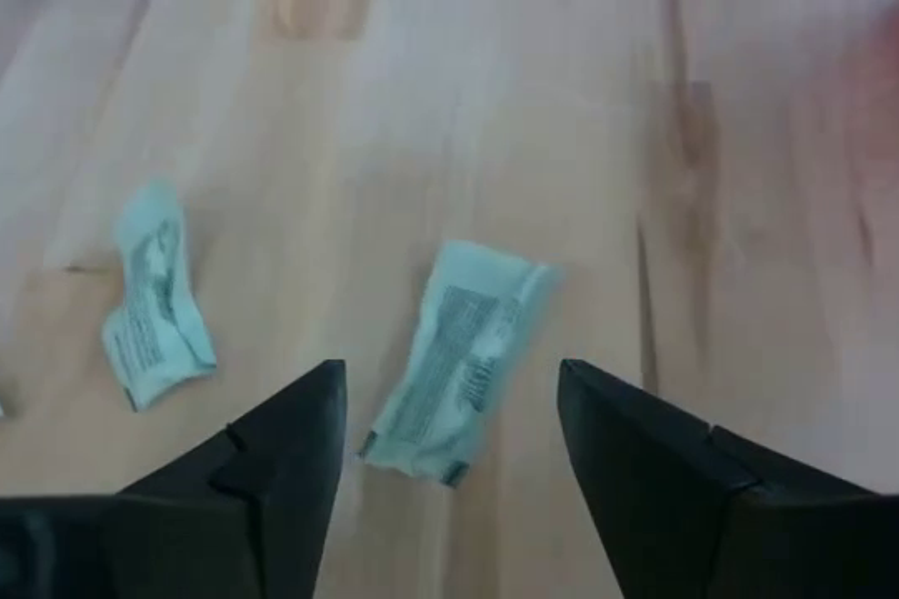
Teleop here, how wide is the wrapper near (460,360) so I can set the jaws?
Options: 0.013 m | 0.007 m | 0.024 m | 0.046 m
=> 0.024 m
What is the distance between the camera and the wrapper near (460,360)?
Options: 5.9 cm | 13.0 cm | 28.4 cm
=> 13.0 cm
